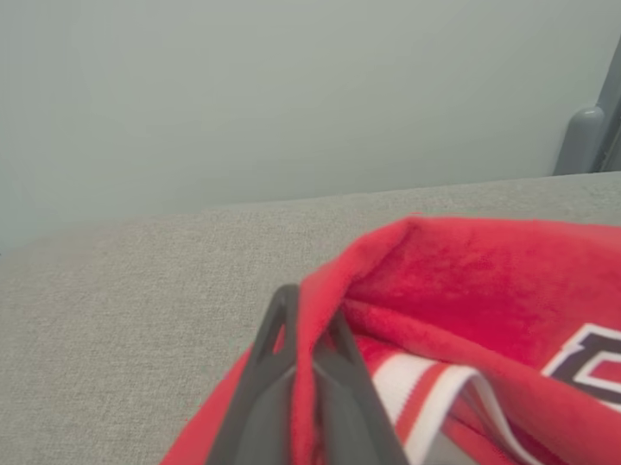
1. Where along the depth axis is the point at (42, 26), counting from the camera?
45.1 centimeters
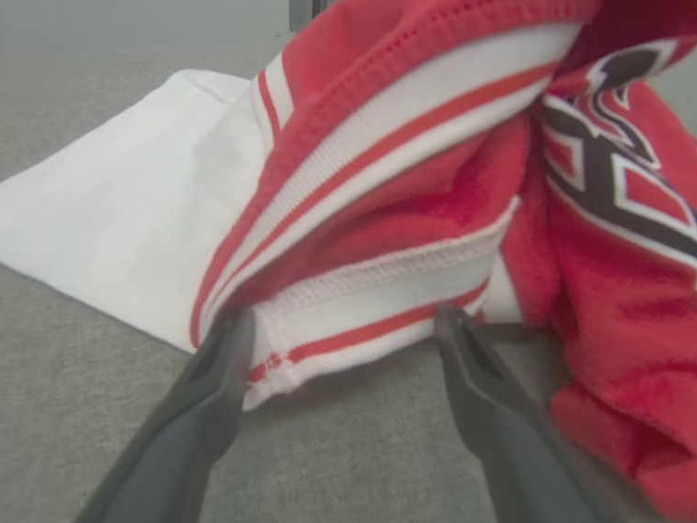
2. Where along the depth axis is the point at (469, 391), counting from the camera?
8.2 centimeters
